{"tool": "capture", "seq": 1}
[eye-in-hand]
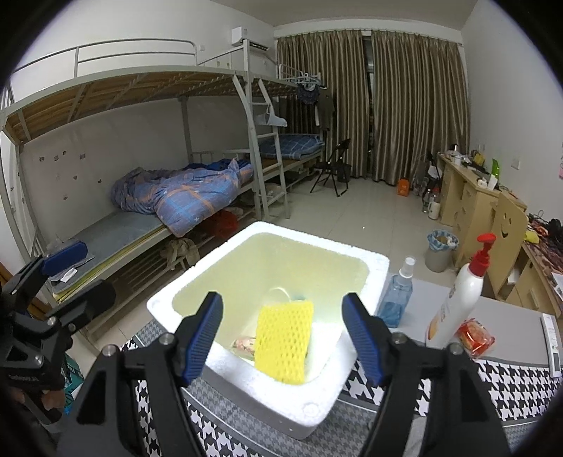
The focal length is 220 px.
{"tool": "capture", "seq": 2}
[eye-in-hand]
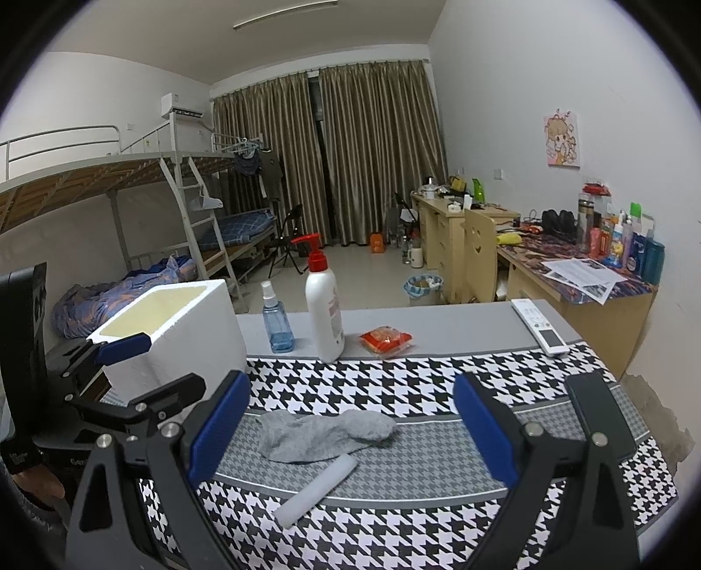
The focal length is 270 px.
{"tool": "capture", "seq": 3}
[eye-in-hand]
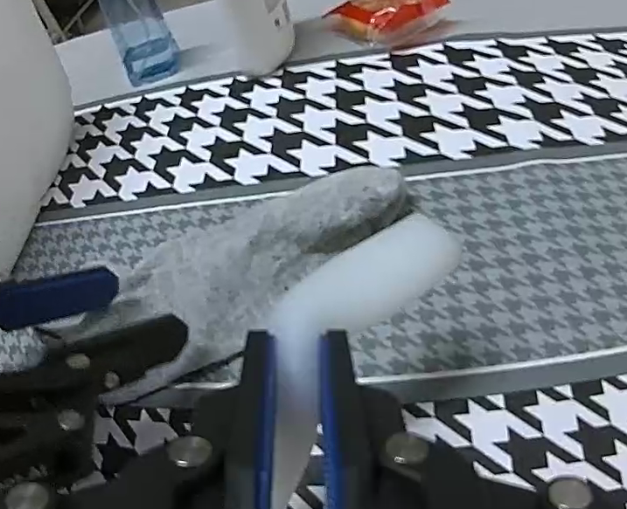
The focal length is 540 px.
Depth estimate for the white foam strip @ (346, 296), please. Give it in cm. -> 14 centimetres
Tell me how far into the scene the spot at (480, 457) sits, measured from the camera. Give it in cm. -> 16 centimetres
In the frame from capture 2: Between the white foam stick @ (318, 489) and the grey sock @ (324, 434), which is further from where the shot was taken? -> the grey sock
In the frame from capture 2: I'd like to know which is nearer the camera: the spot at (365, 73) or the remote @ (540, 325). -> the remote @ (540, 325)
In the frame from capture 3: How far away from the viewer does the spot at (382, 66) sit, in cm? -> 32 centimetres
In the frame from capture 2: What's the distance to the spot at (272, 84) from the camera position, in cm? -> 289 centimetres
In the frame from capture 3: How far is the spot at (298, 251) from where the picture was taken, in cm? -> 23 centimetres
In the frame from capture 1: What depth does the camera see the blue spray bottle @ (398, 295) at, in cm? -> 27 centimetres
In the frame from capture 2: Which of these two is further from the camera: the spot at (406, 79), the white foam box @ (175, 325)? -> the spot at (406, 79)
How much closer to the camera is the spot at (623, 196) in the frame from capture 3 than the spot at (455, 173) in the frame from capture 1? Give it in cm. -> 143 centimetres
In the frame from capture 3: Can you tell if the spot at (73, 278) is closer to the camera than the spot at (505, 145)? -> yes
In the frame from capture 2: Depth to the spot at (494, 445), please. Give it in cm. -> 7 centimetres
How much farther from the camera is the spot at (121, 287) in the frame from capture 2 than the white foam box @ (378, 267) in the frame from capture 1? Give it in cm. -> 107 centimetres
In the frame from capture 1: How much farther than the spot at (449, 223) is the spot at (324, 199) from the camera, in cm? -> 77 centimetres
